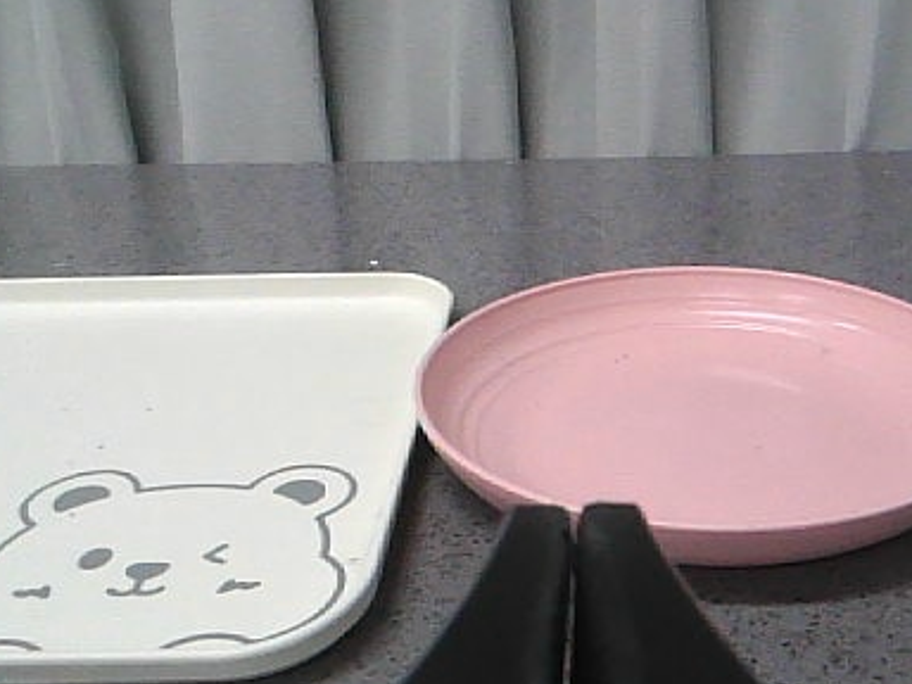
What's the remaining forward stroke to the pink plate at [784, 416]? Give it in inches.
10.5 in.
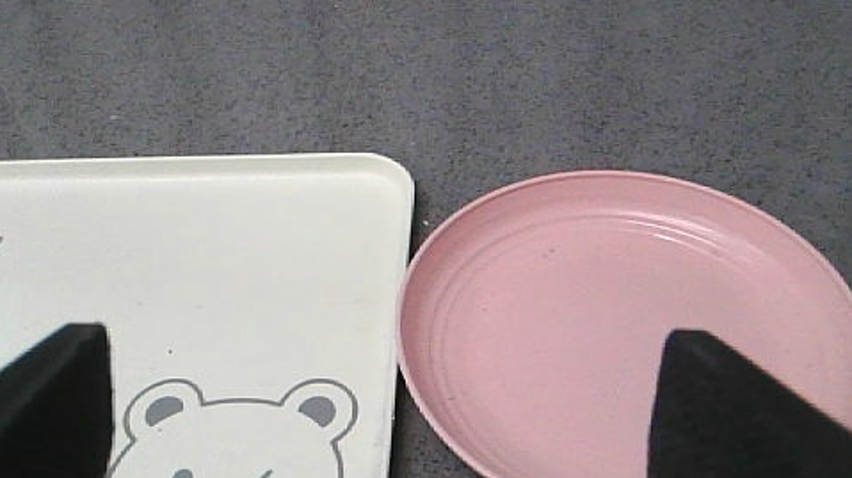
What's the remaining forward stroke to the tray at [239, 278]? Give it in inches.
12.0 in.
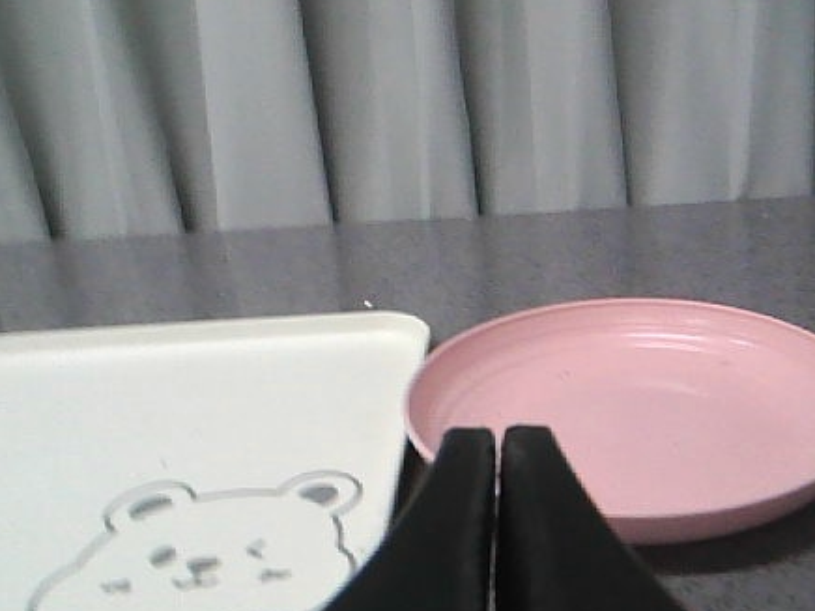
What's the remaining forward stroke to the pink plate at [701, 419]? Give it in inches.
10.1 in.
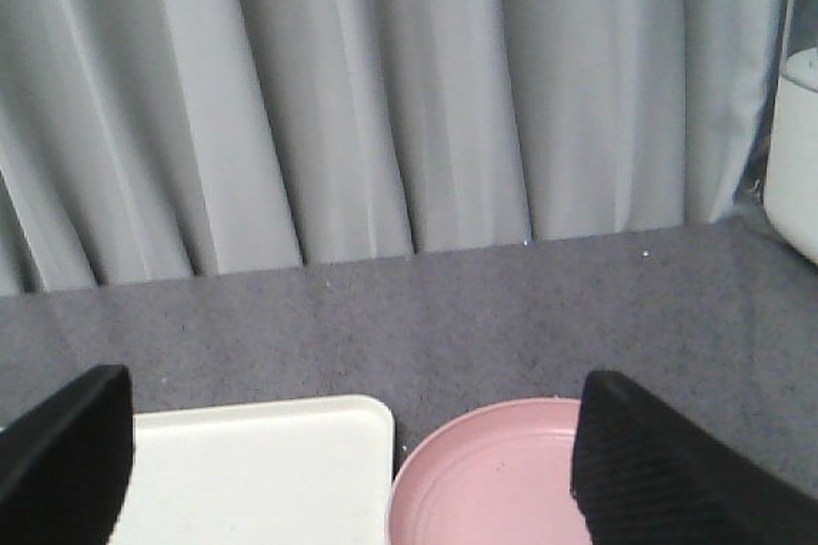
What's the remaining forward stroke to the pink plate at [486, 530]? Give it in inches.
9.2 in.
